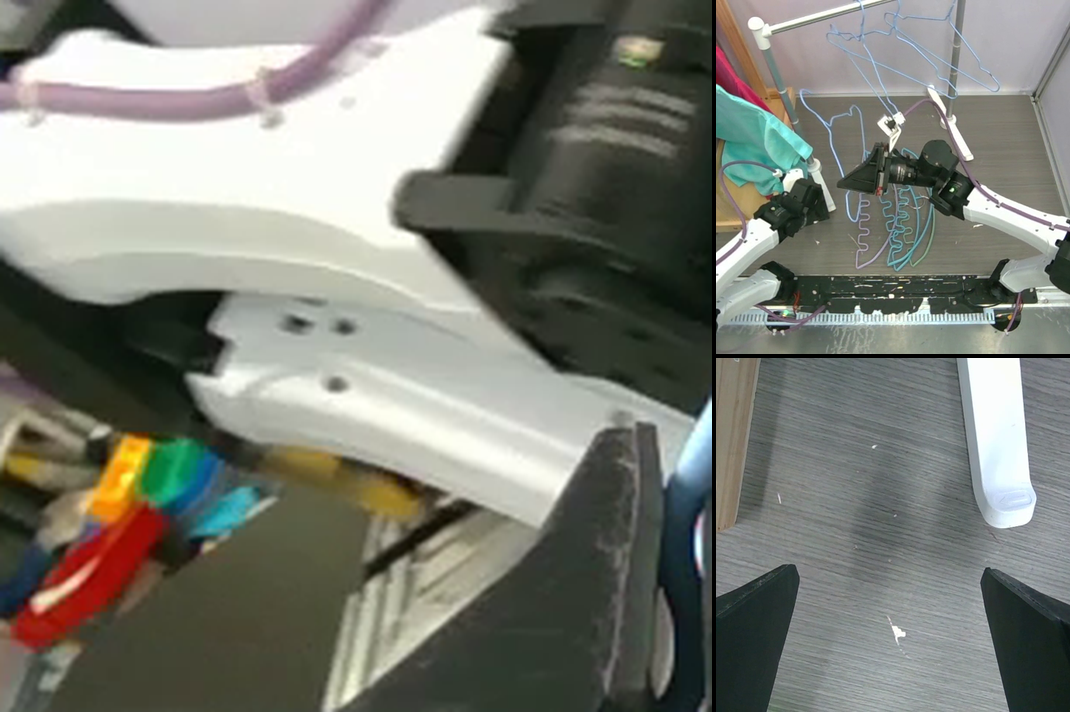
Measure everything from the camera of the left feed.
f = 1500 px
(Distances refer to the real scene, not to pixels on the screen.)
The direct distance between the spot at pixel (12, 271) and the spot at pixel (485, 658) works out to 368 millimeters.
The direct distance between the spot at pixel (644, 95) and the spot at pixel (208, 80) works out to 137 millimeters.
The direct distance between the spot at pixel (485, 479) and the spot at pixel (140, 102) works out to 153 millimeters.
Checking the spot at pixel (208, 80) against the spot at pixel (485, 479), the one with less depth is the spot at pixel (208, 80).
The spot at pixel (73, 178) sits 392 millimeters from the camera.
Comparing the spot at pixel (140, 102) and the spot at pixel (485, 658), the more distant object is the spot at pixel (140, 102).
